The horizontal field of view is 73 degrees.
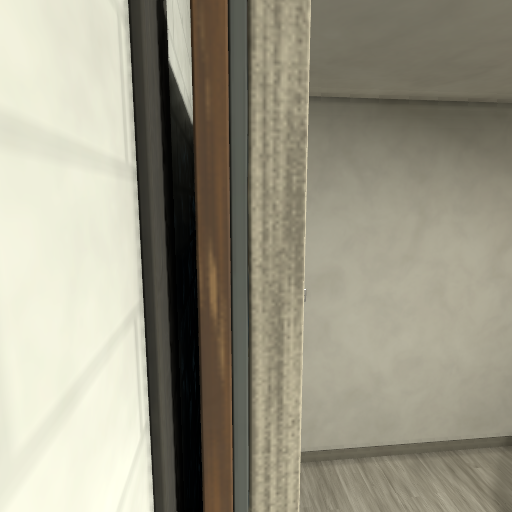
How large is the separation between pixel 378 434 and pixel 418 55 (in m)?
2.426

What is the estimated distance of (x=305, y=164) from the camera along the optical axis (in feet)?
0.745

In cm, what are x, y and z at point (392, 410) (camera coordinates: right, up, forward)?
(99.5, -112.7, 252.0)

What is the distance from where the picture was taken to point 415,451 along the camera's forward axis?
8.469 ft

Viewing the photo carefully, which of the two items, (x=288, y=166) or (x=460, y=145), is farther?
(x=460, y=145)

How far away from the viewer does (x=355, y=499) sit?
2185mm

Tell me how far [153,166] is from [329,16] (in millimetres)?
1326

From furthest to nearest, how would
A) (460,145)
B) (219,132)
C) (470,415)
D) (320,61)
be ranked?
(470,415), (460,145), (320,61), (219,132)

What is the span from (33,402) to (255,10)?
227 millimetres

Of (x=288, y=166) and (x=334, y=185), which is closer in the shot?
(x=288, y=166)

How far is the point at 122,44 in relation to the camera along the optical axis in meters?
0.163

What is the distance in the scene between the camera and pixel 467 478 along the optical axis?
235.2 cm

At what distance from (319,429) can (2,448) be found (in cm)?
274.3

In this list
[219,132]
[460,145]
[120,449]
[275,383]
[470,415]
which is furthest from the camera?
[470,415]

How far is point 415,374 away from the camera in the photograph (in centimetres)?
249.5

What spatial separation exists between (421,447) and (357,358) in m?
0.896

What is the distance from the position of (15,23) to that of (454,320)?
284.7cm

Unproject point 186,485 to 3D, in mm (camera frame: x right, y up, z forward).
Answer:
(-84, -277, 417)

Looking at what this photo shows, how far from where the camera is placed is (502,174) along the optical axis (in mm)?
2332

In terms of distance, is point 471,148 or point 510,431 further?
point 510,431

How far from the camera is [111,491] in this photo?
0.136 m

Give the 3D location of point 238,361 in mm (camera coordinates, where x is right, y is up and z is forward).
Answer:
(-12, -74, 241)

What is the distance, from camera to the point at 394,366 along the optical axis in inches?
97.12
